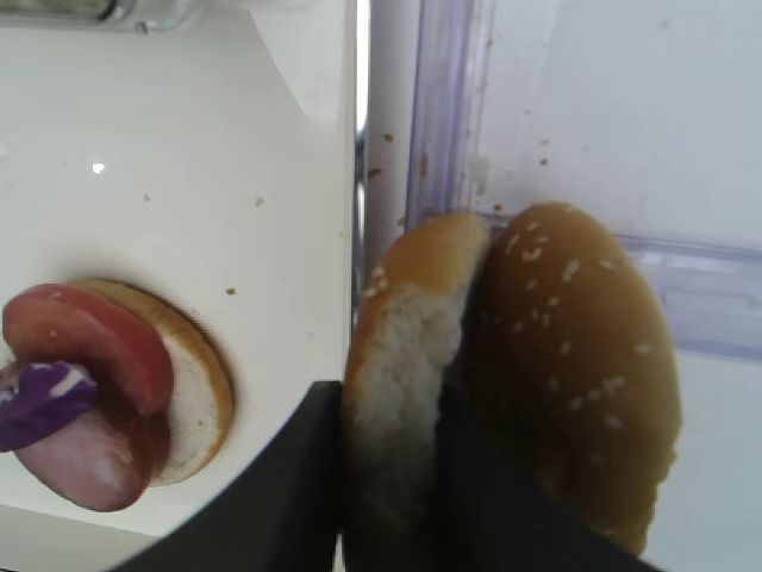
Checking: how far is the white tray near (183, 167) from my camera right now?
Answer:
~180 mm.
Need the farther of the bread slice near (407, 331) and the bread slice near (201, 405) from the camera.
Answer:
The bread slice near (201, 405).
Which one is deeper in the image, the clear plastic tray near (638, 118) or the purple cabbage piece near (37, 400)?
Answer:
The purple cabbage piece.
